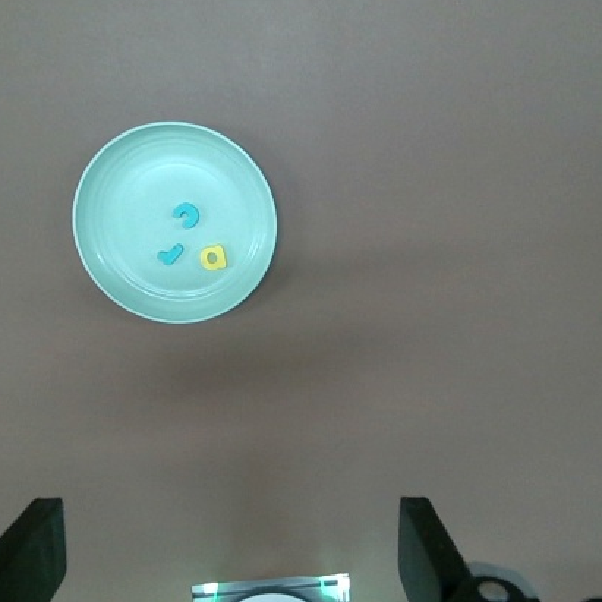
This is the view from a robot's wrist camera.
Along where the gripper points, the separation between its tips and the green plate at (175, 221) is 41.6cm.
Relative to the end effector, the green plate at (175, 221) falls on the left.
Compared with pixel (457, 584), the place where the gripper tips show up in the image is higher.
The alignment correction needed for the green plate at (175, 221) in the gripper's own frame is 8.5cm left and 10.0cm up.
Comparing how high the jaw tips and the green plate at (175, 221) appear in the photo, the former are lower.
